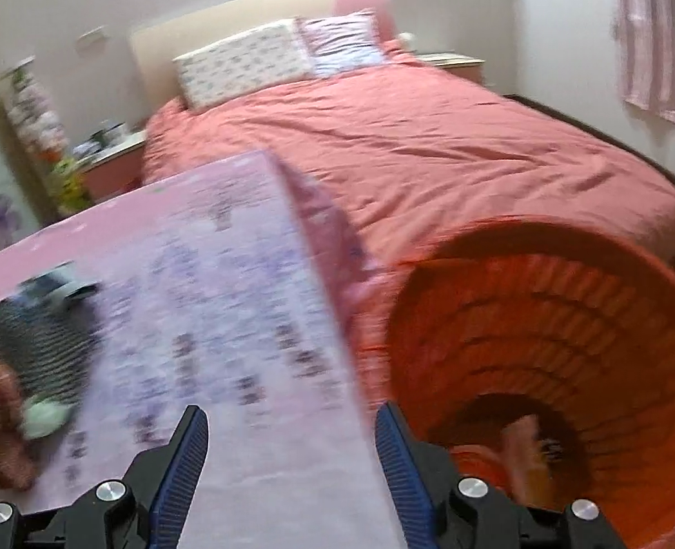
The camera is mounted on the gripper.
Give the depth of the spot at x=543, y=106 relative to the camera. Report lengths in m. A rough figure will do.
2.52 m

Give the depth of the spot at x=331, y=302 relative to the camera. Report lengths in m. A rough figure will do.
0.26 m

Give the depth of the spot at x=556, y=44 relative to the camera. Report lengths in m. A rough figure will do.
2.12 m

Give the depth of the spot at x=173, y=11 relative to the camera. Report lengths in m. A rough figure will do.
1.72 m

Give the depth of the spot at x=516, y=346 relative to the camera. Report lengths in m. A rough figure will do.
0.38 m

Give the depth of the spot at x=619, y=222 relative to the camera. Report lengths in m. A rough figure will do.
0.70 m

